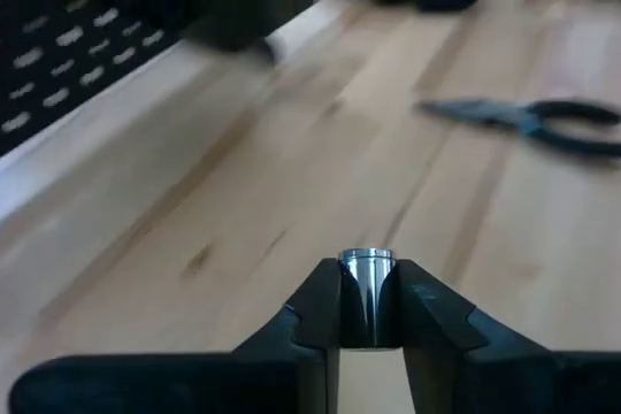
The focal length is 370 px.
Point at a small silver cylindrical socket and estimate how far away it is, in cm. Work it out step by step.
Location: (368, 263)
Edges: (366, 248), (370, 347)
Size in pixels = sqrt((370 - 366)^2 + (347 - 248)^2) = 99 px
True size ≈ 2.4 cm
Distance = focal length * true size / size in pixels = 370 * 2.4 / 99 = 9.0 cm
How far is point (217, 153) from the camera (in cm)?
24.2
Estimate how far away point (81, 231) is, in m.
0.204
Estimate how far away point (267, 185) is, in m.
0.230
